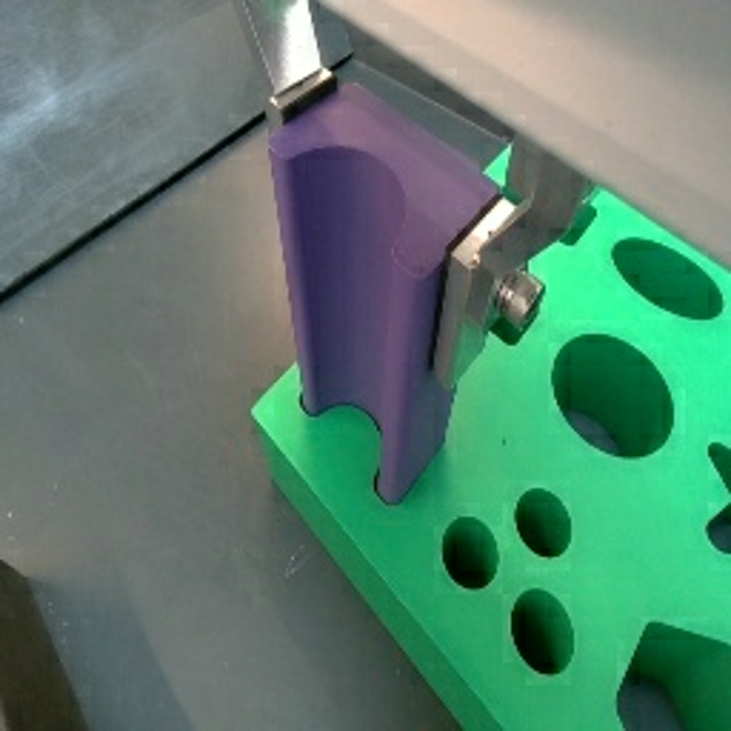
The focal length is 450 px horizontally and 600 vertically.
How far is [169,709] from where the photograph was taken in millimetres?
197

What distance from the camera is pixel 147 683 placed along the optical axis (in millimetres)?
202

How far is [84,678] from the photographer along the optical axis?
20.5 centimetres

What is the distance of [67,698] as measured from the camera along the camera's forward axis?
0.638ft

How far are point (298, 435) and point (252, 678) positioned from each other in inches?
3.39

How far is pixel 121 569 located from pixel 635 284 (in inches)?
12.33

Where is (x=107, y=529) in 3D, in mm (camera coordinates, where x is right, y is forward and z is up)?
(-135, 238, -66)

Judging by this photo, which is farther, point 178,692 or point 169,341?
point 169,341

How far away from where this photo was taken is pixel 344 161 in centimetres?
12.7

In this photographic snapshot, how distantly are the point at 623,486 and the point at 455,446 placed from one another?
0.224 feet

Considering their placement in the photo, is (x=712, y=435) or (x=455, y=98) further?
(x=455, y=98)

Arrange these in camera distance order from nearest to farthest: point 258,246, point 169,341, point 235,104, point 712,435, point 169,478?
point 712,435, point 169,478, point 169,341, point 258,246, point 235,104

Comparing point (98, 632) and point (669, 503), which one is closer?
point (669, 503)

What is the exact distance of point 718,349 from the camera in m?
0.210

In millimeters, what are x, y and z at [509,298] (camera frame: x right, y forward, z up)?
(37, 108, 12)

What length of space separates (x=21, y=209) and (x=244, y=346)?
0.193 meters

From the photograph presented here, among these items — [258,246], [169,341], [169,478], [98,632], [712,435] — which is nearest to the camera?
[712,435]

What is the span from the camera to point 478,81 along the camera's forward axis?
0.079m

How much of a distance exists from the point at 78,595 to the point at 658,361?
0.296 metres

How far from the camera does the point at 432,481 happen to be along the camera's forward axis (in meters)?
0.184

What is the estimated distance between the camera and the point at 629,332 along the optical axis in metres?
0.216

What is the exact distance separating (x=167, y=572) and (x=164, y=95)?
0.988ft

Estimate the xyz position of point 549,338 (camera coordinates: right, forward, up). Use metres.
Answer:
(0.094, 0.217, 0.010)
